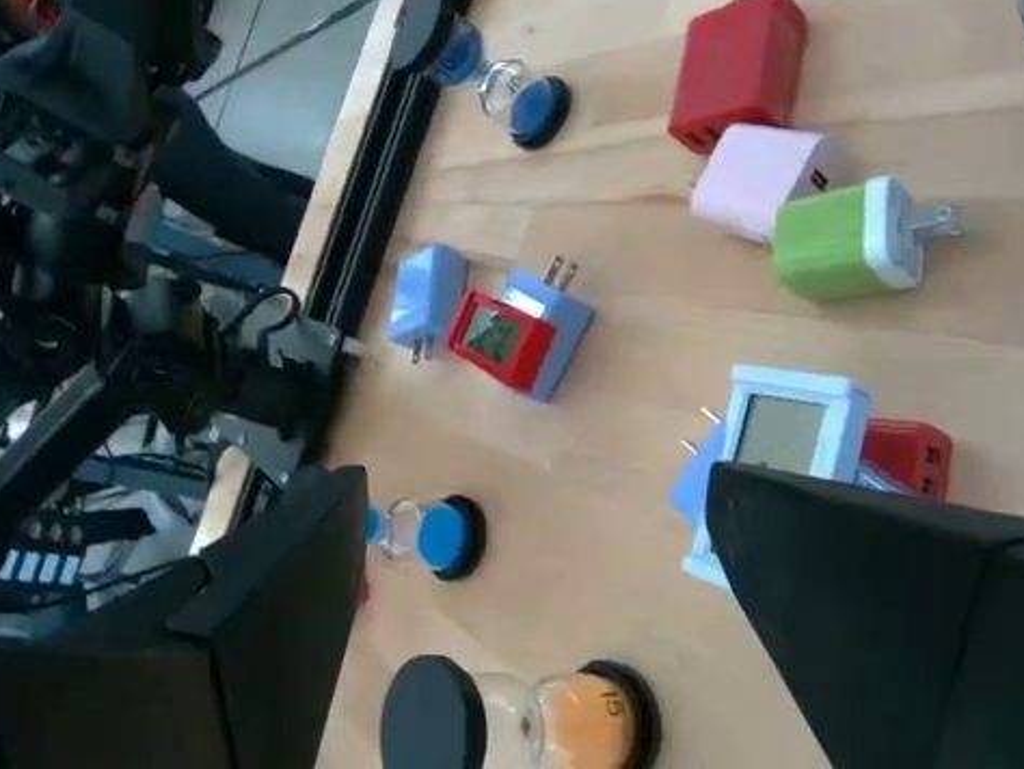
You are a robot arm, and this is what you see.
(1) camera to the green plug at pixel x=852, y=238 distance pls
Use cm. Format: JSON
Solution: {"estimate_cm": 22.6}
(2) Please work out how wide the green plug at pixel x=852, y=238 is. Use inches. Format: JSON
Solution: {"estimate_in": 1.5}
